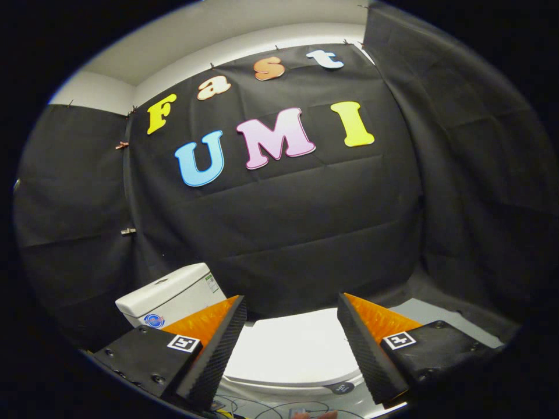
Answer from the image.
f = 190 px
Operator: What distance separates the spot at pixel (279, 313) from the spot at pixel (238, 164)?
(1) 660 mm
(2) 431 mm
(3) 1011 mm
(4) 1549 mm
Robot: (3)
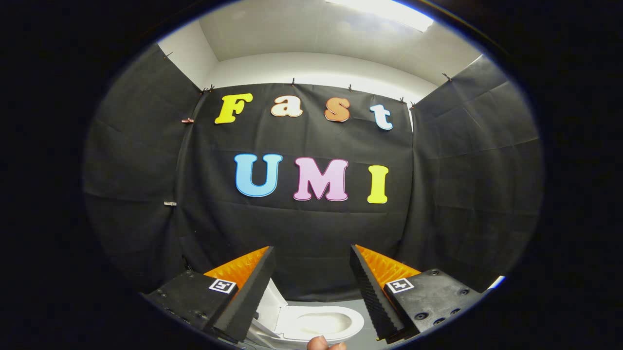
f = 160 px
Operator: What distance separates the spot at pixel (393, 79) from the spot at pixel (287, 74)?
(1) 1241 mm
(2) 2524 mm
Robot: (1)
